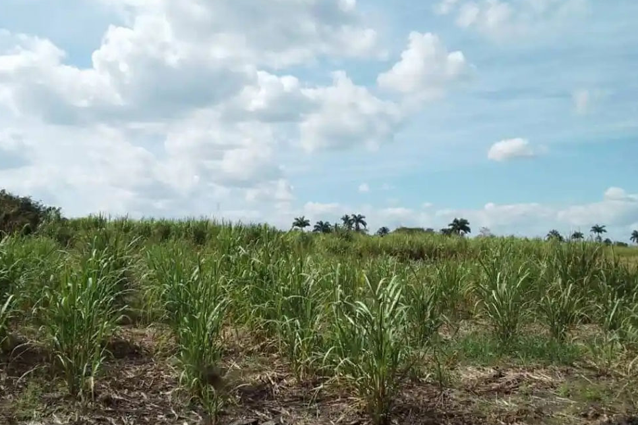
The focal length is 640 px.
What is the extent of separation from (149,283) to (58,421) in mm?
2184

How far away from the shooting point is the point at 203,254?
248 inches

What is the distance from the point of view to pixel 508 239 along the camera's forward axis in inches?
394

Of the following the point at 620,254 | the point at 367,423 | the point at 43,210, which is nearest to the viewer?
the point at 367,423

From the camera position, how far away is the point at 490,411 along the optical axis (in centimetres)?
370

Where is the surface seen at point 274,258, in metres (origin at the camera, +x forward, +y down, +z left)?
(5.39, 0.39, 0.38)

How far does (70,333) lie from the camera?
3.73 meters

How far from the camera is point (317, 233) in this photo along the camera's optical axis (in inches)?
501

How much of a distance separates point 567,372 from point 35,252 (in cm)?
419

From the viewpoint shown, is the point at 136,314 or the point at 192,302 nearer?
the point at 192,302

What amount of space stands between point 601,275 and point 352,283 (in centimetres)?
265

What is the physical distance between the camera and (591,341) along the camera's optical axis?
17.1 ft

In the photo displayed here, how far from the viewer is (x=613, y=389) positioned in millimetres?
4176

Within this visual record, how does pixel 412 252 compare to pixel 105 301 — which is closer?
pixel 105 301

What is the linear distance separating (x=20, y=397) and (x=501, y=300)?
3508 millimetres

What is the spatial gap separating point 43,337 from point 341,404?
7.10 ft

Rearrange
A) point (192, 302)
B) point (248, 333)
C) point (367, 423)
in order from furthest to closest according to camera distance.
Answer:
point (248, 333)
point (192, 302)
point (367, 423)

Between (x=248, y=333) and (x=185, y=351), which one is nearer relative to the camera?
(x=185, y=351)

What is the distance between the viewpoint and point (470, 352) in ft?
15.5

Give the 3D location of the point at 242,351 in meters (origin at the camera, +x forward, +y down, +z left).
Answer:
(4.58, 1.00, 0.55)

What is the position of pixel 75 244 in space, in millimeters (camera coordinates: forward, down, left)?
(7128, 359, 2728)

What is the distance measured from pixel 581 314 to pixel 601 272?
0.63 meters

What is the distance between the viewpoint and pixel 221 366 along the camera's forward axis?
13.4 ft
